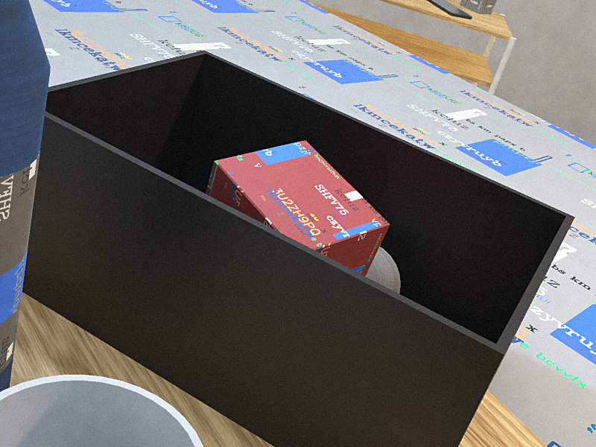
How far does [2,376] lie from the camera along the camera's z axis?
14.67 inches

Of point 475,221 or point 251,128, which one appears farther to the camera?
point 251,128

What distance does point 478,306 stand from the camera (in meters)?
0.565

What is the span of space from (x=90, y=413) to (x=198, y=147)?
367 millimetres

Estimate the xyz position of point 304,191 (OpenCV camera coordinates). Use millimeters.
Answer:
(4, -18, 445)

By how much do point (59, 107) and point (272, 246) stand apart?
17.8 cm

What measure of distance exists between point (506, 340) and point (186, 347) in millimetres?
177

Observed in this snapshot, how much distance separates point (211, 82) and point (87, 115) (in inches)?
5.10

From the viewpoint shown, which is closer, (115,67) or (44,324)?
(44,324)

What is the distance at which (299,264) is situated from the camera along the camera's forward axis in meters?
0.386

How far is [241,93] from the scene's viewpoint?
0.599m

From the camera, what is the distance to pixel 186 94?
604 millimetres

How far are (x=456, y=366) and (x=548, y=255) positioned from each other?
0.409 ft

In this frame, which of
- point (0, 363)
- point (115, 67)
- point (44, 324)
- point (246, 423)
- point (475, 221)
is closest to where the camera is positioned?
point (0, 363)

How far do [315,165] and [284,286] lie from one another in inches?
3.94

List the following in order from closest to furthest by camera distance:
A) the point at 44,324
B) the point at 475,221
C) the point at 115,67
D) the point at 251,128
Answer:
the point at 44,324, the point at 475,221, the point at 251,128, the point at 115,67

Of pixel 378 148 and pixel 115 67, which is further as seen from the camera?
pixel 115 67

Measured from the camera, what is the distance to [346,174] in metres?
0.580

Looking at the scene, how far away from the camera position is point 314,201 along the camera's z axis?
0.441m

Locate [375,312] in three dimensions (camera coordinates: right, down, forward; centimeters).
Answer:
(3.7, 4.2, 37.5)

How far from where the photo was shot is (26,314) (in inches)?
18.56

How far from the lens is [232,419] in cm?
44.1

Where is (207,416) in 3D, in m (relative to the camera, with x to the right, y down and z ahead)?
(-0.051, 0.108, 0.439)
